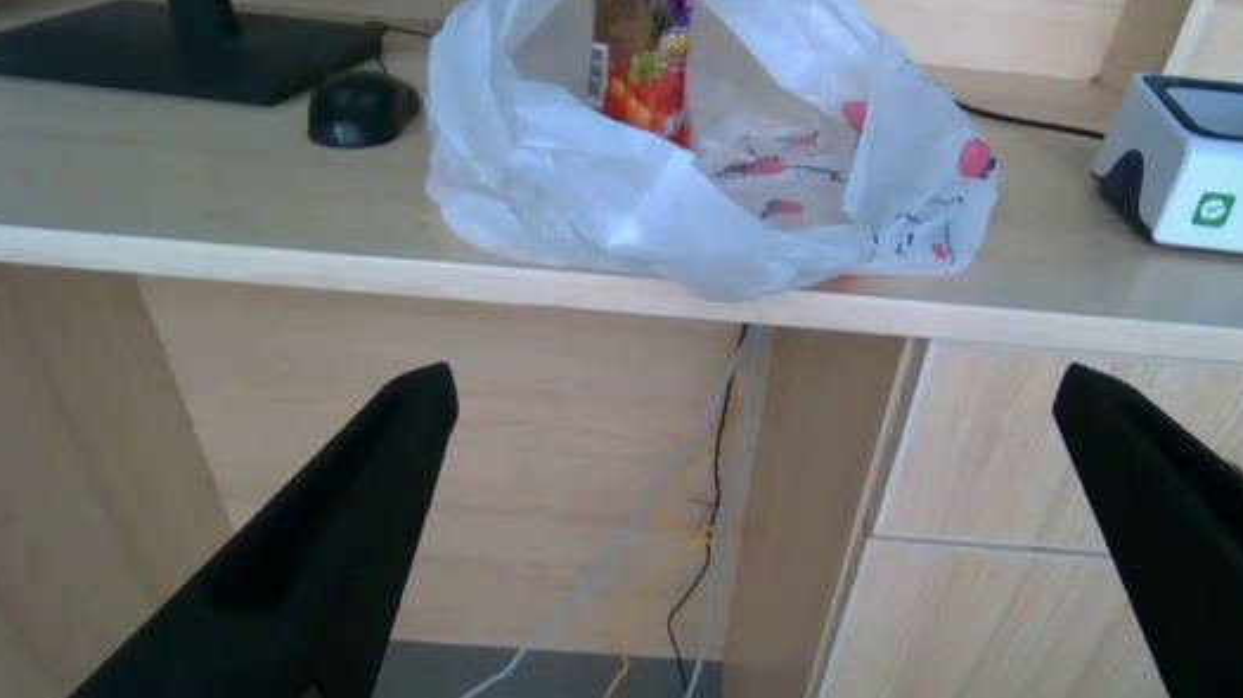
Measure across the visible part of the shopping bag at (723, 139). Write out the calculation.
True span ≈ 28.2 cm
Endpoints: (432, 139), (983, 139)
Span in the image = 983 − 432 = 551 px
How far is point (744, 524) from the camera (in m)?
1.018
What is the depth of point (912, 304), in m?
0.351
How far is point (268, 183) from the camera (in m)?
0.409
